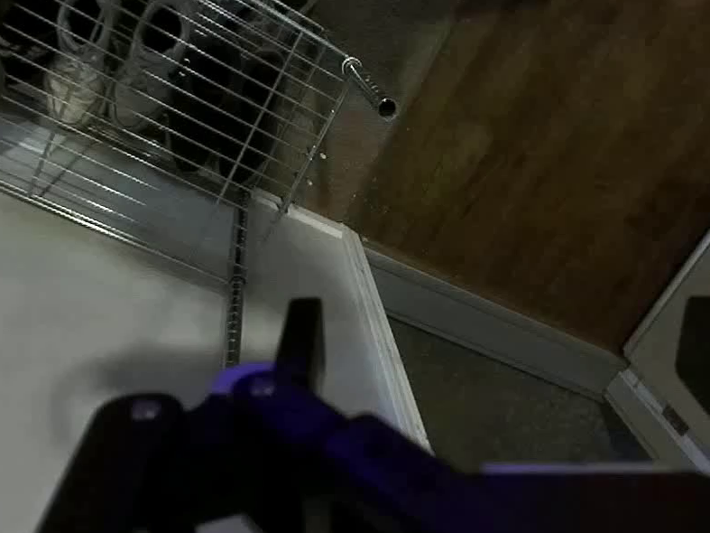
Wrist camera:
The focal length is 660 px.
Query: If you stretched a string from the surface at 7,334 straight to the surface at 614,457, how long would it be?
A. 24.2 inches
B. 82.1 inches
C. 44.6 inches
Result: B. 82.1 inches
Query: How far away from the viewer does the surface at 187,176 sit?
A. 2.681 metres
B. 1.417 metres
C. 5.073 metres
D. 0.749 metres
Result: B. 1.417 metres
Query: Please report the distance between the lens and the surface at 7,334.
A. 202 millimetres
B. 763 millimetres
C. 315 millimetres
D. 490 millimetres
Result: B. 763 millimetres
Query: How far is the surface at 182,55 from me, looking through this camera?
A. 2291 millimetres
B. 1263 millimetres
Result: B. 1263 millimetres
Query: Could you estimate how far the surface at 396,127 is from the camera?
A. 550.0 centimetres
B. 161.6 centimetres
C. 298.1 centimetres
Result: B. 161.6 centimetres
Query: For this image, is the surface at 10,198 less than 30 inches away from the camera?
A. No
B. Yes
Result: A. No
